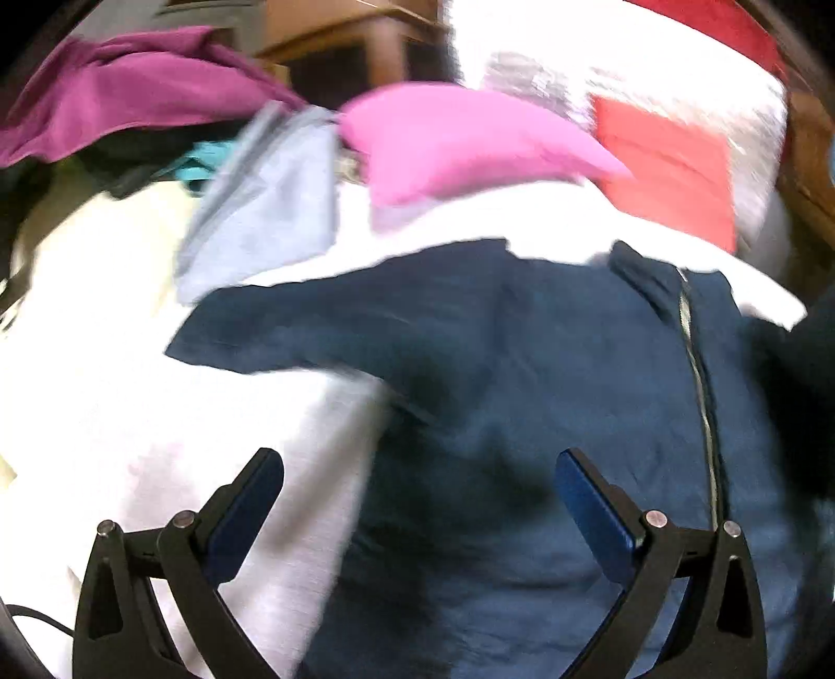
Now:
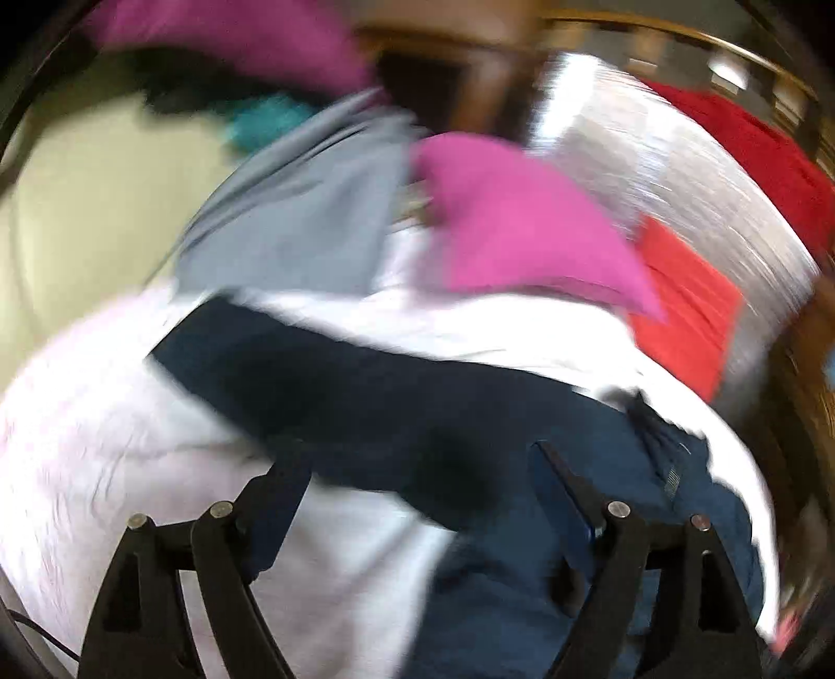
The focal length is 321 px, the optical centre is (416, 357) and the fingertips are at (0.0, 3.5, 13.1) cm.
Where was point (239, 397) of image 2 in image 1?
[246, 355]
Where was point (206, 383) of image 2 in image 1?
[217, 355]
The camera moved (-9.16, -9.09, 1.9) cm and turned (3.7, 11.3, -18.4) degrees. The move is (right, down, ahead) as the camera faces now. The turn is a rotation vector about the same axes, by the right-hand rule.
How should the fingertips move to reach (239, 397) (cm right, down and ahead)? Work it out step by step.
Same point in image 1: (246, 355)
Lens distortion: too large to triangulate
Depth ~ 21.3 cm
Right of the camera ~ -13.3 cm
Down from the camera ~ 3.0 cm
From the fingertips = (right, down, depth) - fingertips = (-13.3, 3.0, 21.3) - (0.0, 3.5, 13.1) = (-13.3, -0.5, 8.2) cm
Would the fingertips close on that exact spot? no
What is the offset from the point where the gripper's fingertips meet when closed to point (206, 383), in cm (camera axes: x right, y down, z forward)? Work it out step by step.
Same point in image 1: (217, 355)
Lens distortion: too large to triangulate
Depth ~ 21.4 cm
Right of the camera ~ -16.6 cm
Down from the camera ~ 2.1 cm
From the fingertips = (right, down, depth) - fingertips = (-16.6, 2.1, 21.4) - (0.0, 3.5, 13.1) = (-16.6, -1.4, 8.3) cm
Would the fingertips close on that exact spot? no
